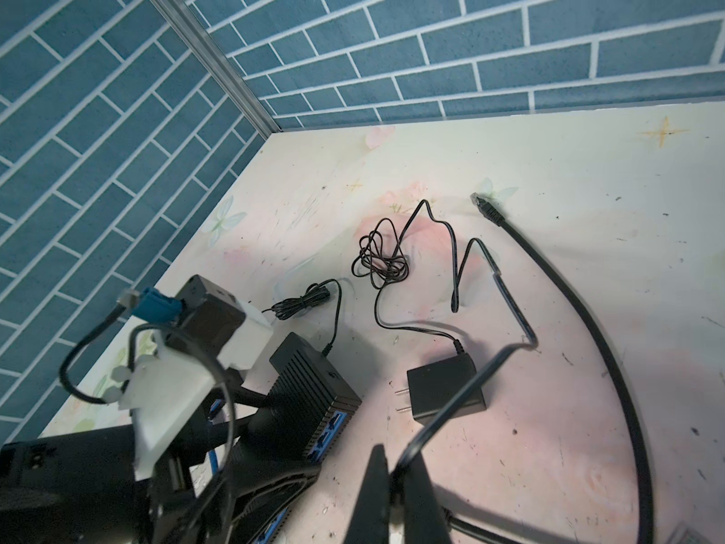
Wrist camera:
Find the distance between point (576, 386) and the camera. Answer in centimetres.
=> 19.0 cm
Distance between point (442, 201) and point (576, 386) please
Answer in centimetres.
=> 21.5 cm
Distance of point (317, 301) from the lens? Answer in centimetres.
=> 34.8 cm
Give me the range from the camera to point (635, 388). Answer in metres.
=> 0.173 m
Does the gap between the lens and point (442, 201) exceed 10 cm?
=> Yes
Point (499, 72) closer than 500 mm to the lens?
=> Yes
